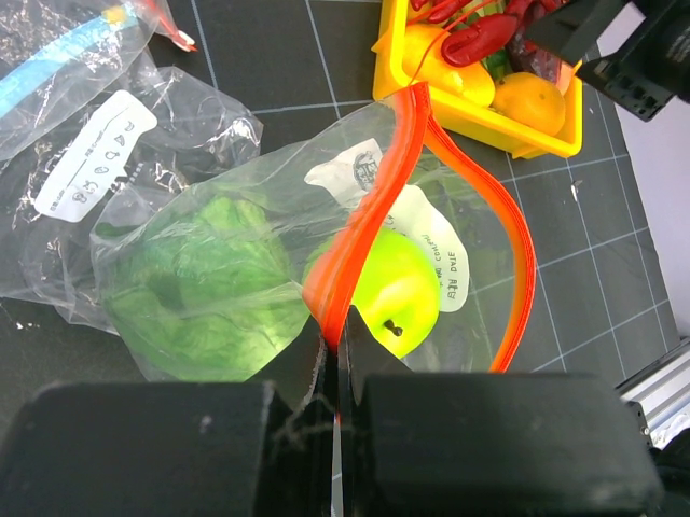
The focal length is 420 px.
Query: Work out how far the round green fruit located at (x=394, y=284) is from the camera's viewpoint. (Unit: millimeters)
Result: 221
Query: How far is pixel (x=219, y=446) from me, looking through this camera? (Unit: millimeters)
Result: 31
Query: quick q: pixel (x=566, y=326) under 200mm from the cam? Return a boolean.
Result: False
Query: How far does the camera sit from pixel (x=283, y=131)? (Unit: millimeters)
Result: 378
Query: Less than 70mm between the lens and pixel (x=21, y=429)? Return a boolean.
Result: True
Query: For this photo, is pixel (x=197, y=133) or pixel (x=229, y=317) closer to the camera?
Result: pixel (x=229, y=317)
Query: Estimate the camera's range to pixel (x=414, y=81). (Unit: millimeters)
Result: 371
